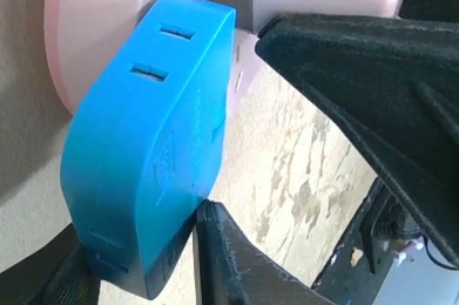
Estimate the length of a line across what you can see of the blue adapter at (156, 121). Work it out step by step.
True size ≈ 6.2 cm
Opposite edges: (89, 264), (213, 3)
Apparent size = √((213 − 89)² + (264 − 3)²) = 289 px
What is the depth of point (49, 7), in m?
0.128
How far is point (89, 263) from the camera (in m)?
0.113
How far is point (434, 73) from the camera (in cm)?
10.4
